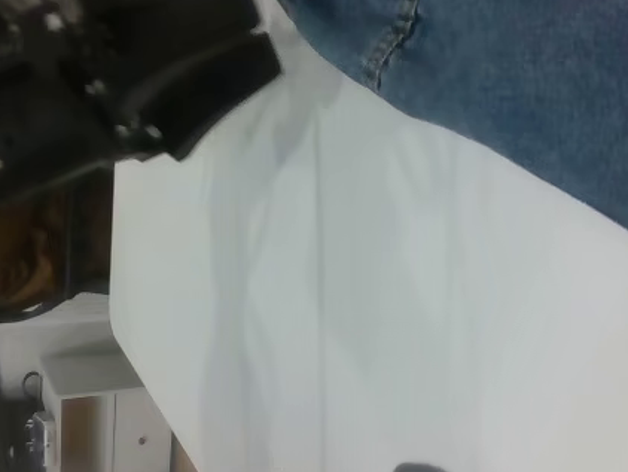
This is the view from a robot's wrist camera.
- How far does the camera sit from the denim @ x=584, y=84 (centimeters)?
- 25.7 centimeters.
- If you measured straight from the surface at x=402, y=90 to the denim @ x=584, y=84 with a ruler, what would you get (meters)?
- 0.090 meters.
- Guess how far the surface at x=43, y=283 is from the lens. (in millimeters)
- 1954 millimeters.
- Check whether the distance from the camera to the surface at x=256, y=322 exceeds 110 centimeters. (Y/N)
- N.
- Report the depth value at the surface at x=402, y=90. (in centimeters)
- 33.6 centimeters.
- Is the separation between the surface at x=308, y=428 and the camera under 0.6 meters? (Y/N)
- Y.
